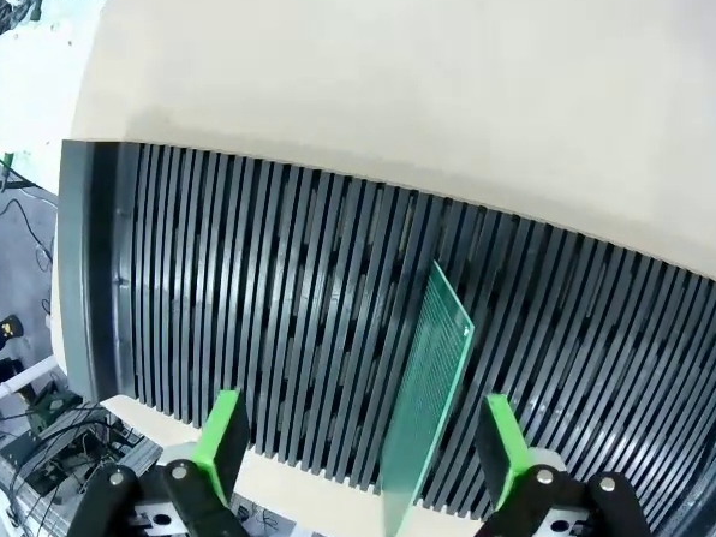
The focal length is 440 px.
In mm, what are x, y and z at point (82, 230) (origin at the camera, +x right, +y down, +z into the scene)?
(-167, -24, 223)

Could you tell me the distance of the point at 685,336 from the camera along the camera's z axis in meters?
0.173

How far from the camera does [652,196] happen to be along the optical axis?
183mm

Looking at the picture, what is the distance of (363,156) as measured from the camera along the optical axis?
21.7 centimetres

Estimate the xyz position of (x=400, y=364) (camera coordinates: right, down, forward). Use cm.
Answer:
(2.2, 4.9, 21.5)

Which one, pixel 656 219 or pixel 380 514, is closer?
pixel 656 219

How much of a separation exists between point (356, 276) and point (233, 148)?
4.11 inches

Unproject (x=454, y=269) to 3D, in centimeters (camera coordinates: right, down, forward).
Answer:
(4.5, 0.0, 19.7)

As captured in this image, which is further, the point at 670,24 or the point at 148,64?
the point at 148,64

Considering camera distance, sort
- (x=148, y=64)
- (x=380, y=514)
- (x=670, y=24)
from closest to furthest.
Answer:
(x=670, y=24) → (x=148, y=64) → (x=380, y=514)

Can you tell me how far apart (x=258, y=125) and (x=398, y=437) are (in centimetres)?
18.3

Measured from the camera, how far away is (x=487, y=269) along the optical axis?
0.640 ft

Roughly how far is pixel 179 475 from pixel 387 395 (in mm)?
147

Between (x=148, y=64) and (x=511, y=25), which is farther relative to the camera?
(x=148, y=64)

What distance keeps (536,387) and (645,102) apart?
0.515ft

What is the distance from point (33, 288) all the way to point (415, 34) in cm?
205.3

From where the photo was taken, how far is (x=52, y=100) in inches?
15.24

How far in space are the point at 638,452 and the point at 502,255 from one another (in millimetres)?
144

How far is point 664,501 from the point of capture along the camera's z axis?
192 millimetres

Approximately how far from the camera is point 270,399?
0.241 m

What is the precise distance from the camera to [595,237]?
196 mm

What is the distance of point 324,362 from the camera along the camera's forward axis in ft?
0.742

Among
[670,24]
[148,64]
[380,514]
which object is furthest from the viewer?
[380,514]
